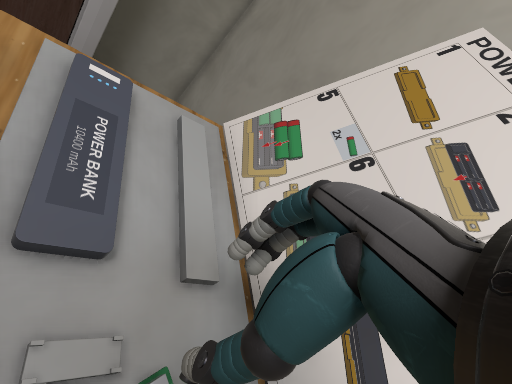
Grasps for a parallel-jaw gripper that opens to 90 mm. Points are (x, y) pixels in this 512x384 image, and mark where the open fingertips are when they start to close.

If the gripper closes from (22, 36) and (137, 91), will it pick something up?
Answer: No

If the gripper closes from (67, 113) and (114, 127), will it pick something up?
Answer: No

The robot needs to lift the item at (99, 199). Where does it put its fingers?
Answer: [[27, 121], [135, 159]]

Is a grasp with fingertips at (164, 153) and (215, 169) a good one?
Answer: Yes

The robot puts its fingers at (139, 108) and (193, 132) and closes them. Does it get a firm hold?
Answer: No

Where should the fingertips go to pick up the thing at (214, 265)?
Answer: [[166, 180], [216, 197]]

